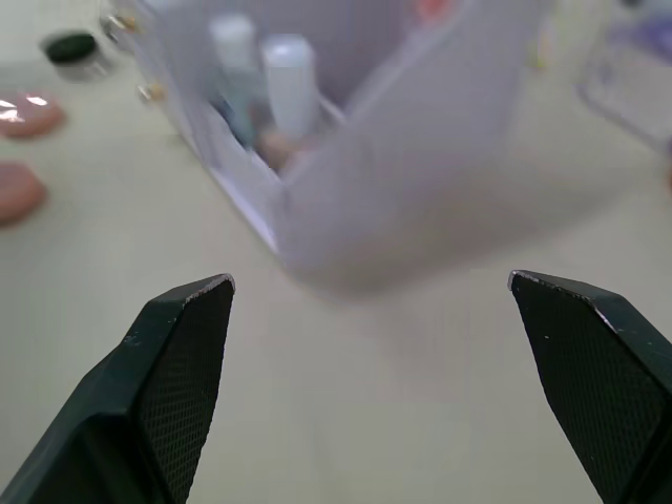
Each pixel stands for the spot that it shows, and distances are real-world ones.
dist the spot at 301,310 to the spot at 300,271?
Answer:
3.0 centimetres
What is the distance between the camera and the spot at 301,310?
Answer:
25.6 centimetres
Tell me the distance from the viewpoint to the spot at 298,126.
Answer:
23.0 centimetres
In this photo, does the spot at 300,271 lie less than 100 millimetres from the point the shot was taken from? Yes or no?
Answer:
No
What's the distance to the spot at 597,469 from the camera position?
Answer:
7.0 centimetres
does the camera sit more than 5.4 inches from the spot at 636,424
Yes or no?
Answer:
No
